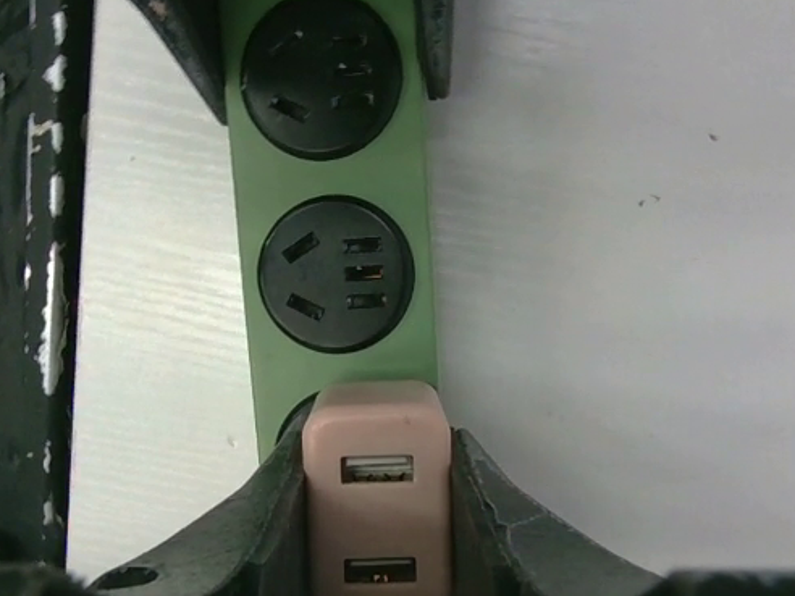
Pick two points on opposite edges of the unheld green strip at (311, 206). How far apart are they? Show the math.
Actual size ≈ 4.3 cm
Edge pixels: (238, 213), (428, 196)
Apparent size = sqrt((428 - 238)^2 + (213 - 196)^2) = 191 px
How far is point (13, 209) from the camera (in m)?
0.208
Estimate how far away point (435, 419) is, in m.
0.118
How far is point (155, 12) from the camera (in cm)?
13.8
